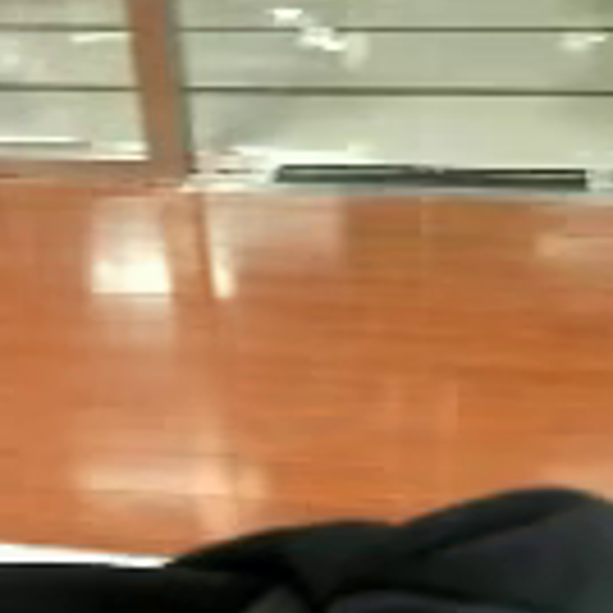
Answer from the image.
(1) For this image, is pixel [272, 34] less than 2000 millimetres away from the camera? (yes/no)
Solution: Yes.
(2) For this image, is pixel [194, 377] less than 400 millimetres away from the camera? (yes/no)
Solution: No.
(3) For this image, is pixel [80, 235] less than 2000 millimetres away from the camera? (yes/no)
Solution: Yes.
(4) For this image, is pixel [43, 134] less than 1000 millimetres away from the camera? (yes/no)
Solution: No.
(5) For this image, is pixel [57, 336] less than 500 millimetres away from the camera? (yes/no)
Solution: No.
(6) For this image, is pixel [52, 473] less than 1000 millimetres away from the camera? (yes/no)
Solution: Yes.
